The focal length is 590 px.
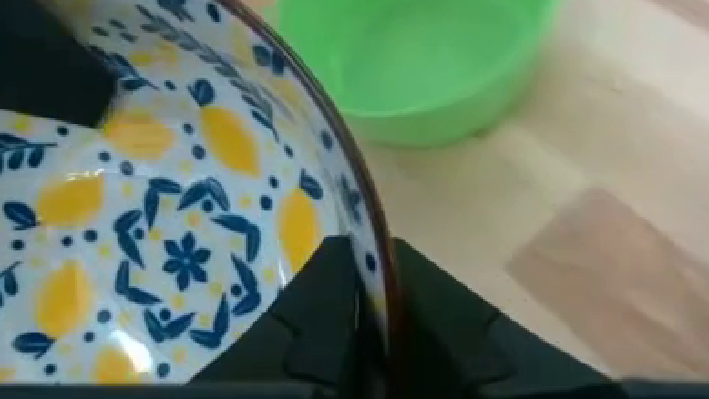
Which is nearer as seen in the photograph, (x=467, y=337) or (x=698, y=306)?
(x=467, y=337)

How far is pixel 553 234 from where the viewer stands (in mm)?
221

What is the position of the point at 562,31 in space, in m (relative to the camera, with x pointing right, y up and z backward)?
(0.089, 0.072, -0.257)

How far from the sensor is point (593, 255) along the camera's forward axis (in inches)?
8.39

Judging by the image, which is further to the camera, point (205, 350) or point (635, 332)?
point (635, 332)

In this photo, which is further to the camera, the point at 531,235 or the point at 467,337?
the point at 531,235

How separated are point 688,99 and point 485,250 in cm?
9.4

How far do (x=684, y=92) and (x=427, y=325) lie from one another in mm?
200

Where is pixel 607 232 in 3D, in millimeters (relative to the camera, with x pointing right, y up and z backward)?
(89, -11, -215)

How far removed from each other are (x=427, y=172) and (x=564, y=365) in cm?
18.7

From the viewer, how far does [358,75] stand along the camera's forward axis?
11.11 inches

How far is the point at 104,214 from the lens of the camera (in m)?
0.14

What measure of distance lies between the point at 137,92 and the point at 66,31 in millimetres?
33

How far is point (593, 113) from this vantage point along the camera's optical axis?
0.24 meters

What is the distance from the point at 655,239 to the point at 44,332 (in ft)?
0.63

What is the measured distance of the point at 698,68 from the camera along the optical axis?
229mm

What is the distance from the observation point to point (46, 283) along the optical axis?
0.14 metres

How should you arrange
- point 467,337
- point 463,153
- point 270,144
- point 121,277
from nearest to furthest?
point 467,337 < point 270,144 < point 121,277 < point 463,153

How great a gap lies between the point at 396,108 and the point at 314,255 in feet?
0.59

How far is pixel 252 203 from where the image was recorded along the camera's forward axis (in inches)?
4.98

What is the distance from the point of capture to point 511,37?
0.856 feet

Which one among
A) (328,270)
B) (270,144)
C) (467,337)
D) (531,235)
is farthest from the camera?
(531,235)

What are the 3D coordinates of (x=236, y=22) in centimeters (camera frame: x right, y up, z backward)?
(-1.9, 2.8, -9.0)
